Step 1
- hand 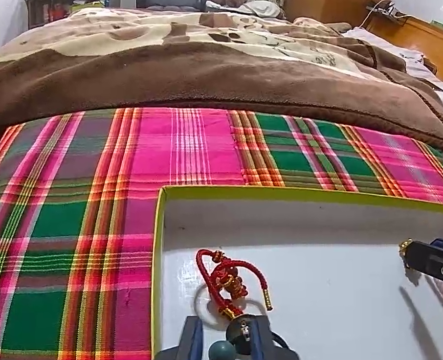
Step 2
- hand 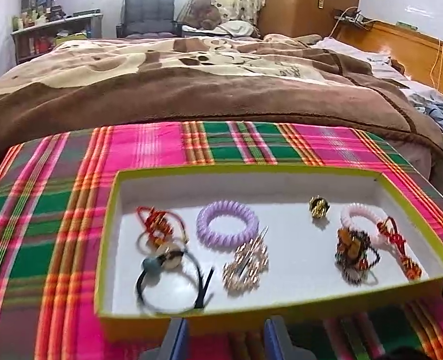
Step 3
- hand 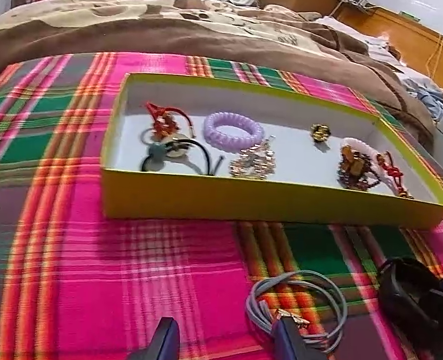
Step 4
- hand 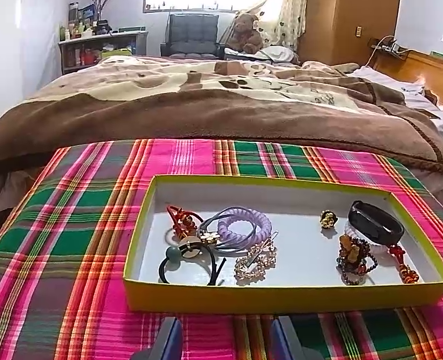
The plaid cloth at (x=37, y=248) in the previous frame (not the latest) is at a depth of 134 millimeters.
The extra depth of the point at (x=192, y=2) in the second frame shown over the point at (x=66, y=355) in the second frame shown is 2261 millimeters.
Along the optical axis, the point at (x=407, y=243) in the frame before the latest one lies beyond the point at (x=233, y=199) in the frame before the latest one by 40 millimeters.
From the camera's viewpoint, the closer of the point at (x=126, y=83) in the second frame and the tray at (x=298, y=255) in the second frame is the tray at (x=298, y=255) in the second frame.
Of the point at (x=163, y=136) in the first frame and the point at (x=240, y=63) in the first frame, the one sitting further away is the point at (x=240, y=63) in the first frame.
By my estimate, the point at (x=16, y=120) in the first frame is 499 millimeters from the camera.
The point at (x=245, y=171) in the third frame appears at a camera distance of 213 millimeters.
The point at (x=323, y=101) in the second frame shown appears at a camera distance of 837 millimeters.
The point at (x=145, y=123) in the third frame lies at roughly 245 millimeters from the camera.
